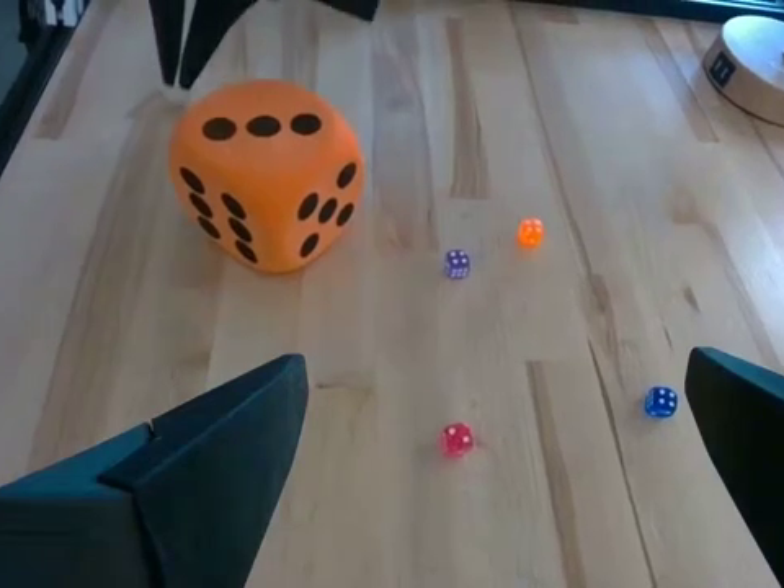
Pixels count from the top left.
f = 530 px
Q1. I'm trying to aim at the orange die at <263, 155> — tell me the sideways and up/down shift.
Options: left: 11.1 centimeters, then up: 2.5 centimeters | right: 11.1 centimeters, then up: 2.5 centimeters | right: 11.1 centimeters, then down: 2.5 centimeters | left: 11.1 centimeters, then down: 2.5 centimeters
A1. left: 11.1 centimeters, then up: 2.5 centimeters

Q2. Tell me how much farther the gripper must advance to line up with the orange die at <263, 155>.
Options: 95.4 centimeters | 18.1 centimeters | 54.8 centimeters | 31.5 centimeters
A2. 18.1 centimeters

